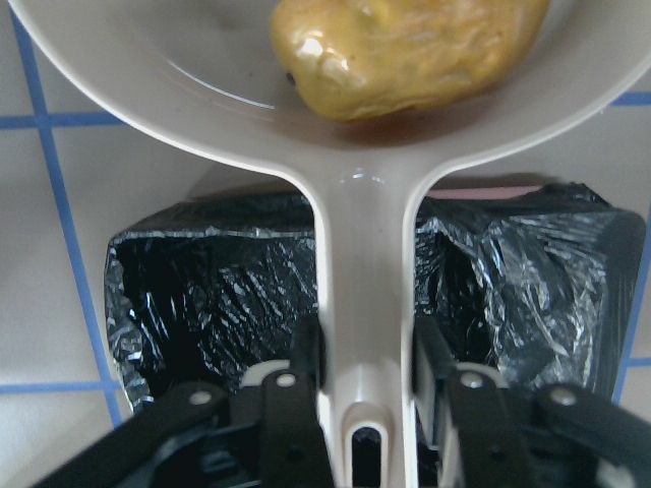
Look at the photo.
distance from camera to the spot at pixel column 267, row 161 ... 0.15 m
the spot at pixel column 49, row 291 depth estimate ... 0.39 m
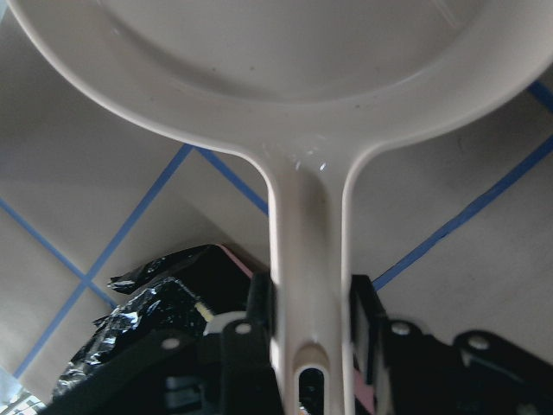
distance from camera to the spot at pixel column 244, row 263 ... 0.43 m
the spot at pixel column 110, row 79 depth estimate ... 0.16 m
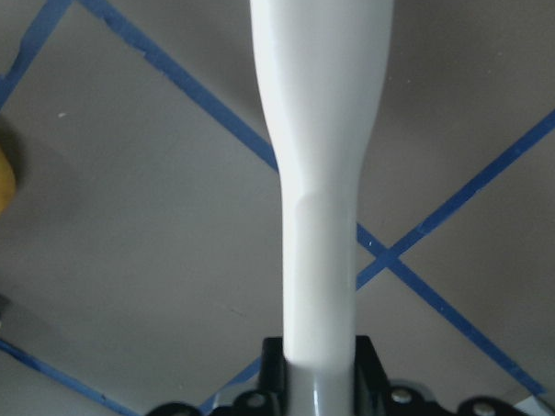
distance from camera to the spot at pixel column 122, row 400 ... 0.33 m
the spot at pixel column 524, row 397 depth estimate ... 0.34 m
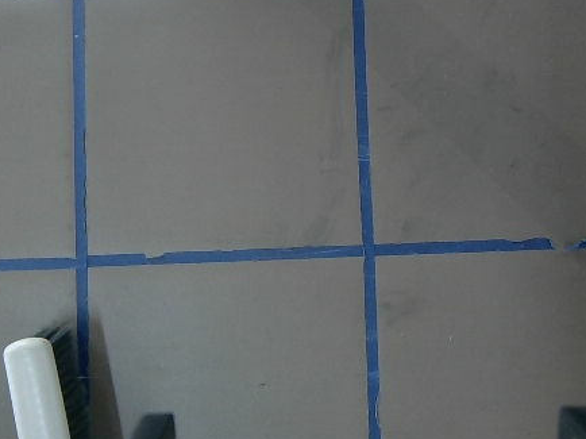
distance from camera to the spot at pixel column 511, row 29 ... 0.52 m
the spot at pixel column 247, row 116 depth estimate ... 0.53 m
